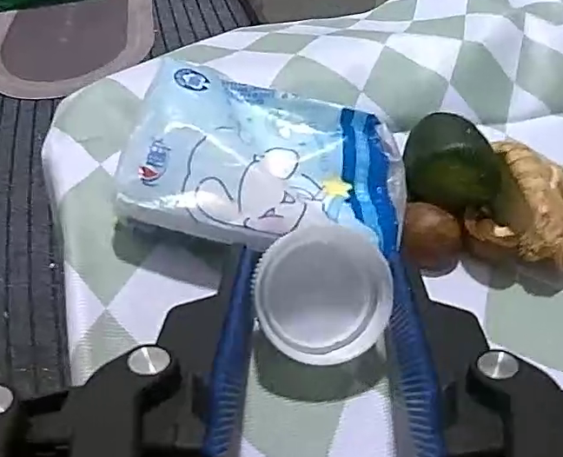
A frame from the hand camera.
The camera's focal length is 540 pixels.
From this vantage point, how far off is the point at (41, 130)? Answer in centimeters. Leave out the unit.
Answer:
81.3
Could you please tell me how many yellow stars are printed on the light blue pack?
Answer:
There is one yellow star printed on the pack.
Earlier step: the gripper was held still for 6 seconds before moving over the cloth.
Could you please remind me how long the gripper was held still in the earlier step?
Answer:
The gripper was held still for 6 seconds.
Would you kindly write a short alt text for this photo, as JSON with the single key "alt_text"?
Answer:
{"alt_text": "A gripper with blue fingers around a round white cap-like object, near a light blue plastic pack and some produce on a checked cloth"}
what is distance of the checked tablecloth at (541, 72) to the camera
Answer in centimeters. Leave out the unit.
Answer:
20.2
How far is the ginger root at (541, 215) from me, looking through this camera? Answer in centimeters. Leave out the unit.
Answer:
13.7
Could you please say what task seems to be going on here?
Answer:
The gripper seems to be picking up or putting down a round, white, cap-like object on a checked cloth.
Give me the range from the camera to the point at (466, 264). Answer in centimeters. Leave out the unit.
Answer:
14.7
